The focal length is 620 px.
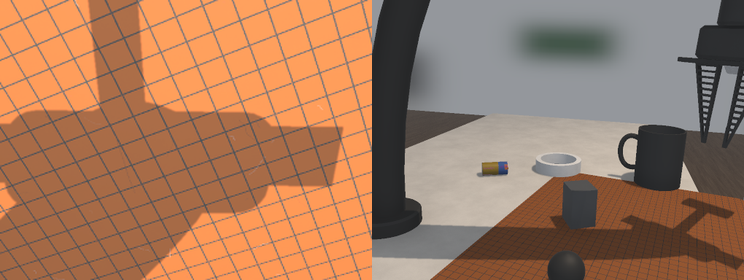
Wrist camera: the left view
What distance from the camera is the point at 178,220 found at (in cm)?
27.9

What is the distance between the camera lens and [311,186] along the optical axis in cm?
27.1

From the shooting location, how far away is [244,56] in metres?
0.239

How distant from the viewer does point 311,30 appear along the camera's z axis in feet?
0.769

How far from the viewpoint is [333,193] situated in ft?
0.896

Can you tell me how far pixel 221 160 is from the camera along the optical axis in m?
0.263

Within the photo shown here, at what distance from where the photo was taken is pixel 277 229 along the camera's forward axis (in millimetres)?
283

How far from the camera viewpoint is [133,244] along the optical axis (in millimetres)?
286

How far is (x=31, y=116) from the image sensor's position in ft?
0.822
